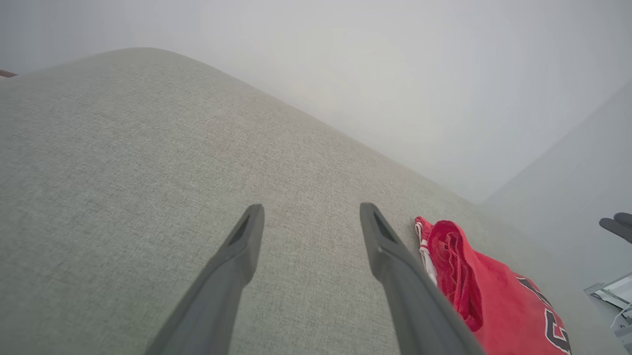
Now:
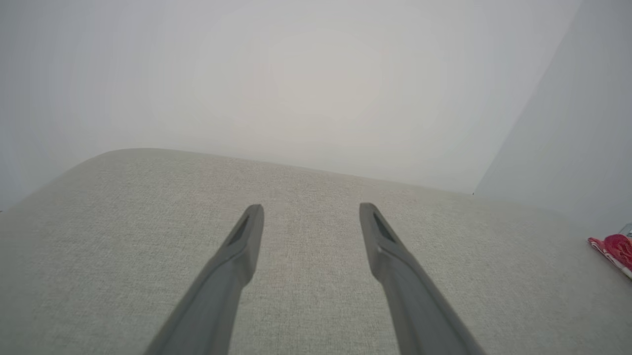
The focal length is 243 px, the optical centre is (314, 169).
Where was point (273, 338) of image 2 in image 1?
[290, 264]
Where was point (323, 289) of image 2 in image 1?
[339, 237]
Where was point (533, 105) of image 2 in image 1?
[568, 143]
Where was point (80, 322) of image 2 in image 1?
[113, 194]
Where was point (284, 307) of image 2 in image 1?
[303, 241]
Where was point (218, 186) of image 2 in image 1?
[255, 116]
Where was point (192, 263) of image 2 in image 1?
[225, 176]
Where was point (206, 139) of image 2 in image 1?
[242, 69]
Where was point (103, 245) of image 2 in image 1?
[142, 132]
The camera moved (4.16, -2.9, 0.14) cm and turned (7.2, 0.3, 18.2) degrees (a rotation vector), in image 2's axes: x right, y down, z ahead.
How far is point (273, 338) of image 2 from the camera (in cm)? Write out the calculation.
In image 1: (290, 264)
Lens distortion: small
Corrected for the turn = (290, 264) rotated by (-7.2, -0.3, -18.2) degrees = (325, 304)
Shift in x = 325 - 273 = 52 px
Pixels from centre = 325 - 314 = 11 px
Depth = (focal length · move right - pixels from centre · move ahead) / shift = (243 · 4.16 - 11 · 0.14) / 52 = (1010.88 - 1.54) / 52 = 1009.34 / 52 = 19.4 cm
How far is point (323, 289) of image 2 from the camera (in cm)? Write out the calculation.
In image 1: (339, 237)
Lens distortion: small
Corrected for the turn = (339, 237) rotated by (-7.2, -0.3, -18.2) degrees = (365, 259)
Shift in x = 365 - 323 = 42 px
Pixels from centre = 365 - 314 = 51 px
Depth = (focal length · move right - pixels from centre · move ahead) / shift = (243 · 4.16 - 51 · 0.14) / 42 = (1010.88 - 7.14) / 42 = 1003.74 / 42 = 23.9 cm
